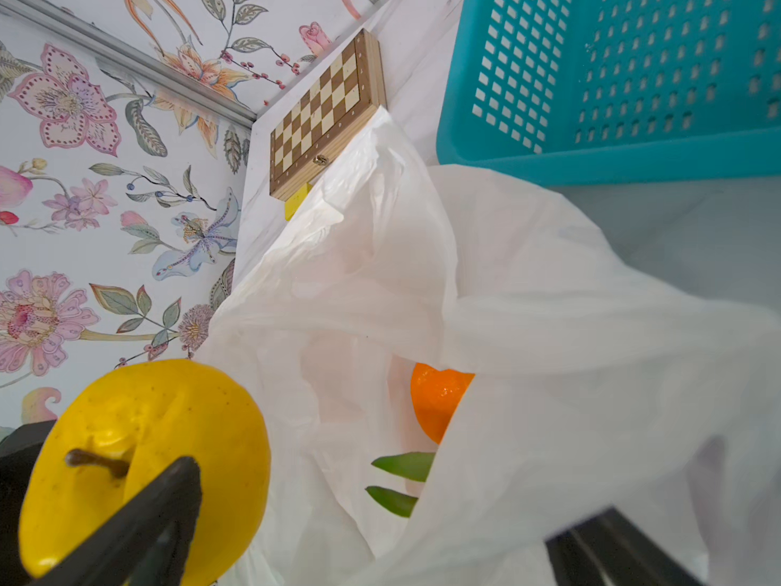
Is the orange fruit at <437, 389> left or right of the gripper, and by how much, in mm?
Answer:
To be in line with the orange fruit at <437, 389>, the fingertips should slide 59 mm right.
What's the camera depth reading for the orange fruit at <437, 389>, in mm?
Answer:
Along the camera's viewing axis, the orange fruit at <437, 389> is 269 mm out.
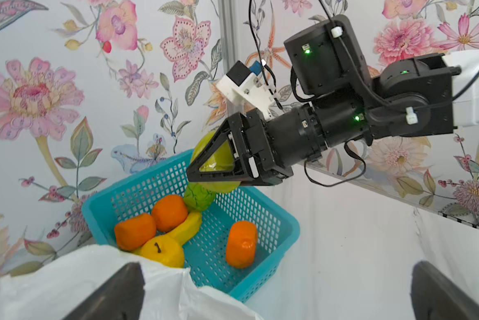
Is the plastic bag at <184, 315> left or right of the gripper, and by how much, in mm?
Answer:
To be in line with the plastic bag at <184, 315>, the fingertips should slide 77 mm left.
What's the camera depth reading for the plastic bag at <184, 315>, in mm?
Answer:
Along the camera's viewing axis, the plastic bag at <184, 315> is 234 mm out.
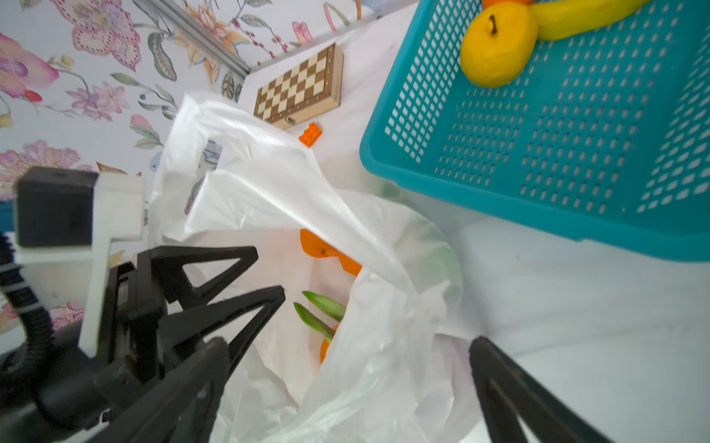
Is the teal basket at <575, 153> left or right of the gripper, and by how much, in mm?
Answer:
To be in line with the teal basket at <575, 153>, the fingertips should slide 236 mm right.
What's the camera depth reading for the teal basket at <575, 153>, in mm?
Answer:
Along the camera's viewing axis, the teal basket at <575, 153> is 251 mm out.
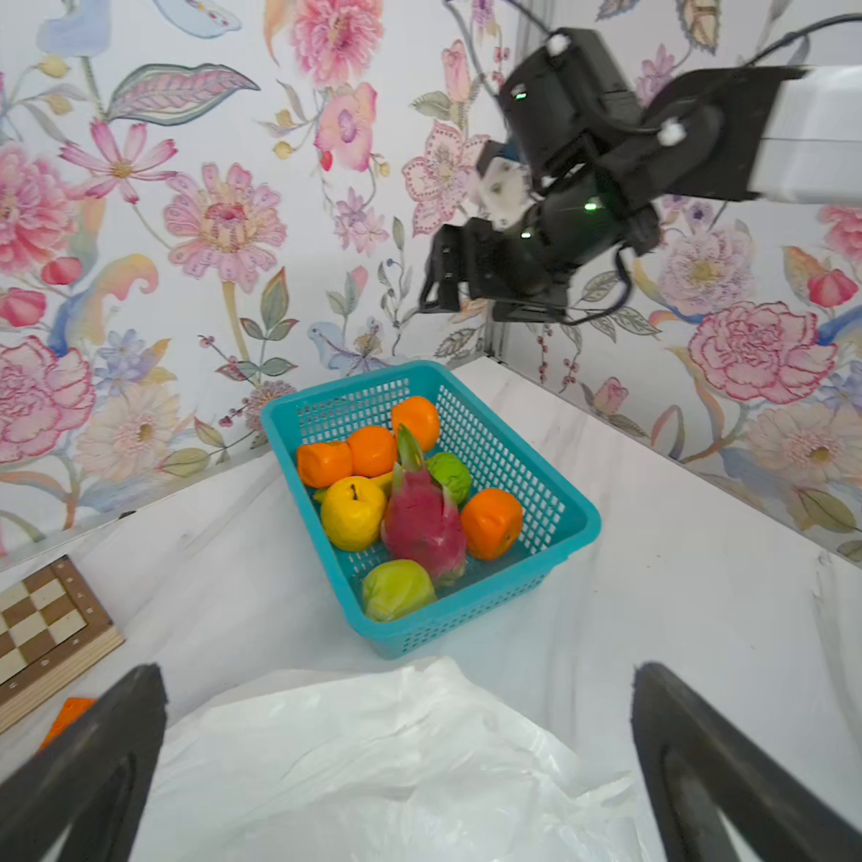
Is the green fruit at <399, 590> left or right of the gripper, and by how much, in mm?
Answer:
To be in line with the green fruit at <399, 590>, the fingertips should slide 4 mm right.
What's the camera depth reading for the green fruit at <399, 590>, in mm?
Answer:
Along the camera's viewing axis, the green fruit at <399, 590> is 449 mm out.
